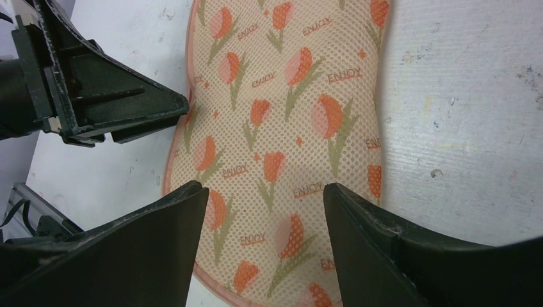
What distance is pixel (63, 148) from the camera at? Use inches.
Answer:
19.2 inches
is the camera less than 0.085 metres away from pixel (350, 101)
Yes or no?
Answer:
No
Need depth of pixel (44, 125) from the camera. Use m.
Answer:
0.194 metres
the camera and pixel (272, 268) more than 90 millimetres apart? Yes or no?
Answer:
Yes
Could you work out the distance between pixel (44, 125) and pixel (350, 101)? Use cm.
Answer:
21.2 centimetres
